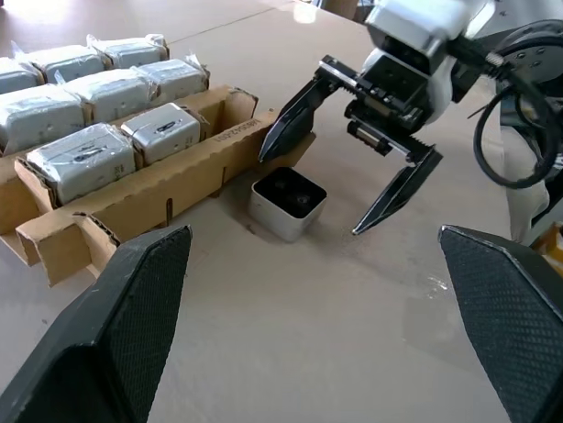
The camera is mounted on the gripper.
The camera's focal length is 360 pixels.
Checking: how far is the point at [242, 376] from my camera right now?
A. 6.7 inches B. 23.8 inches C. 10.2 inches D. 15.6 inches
A.
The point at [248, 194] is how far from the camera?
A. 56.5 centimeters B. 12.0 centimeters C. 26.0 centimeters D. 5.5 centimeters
C.
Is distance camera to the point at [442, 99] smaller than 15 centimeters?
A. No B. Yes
A.
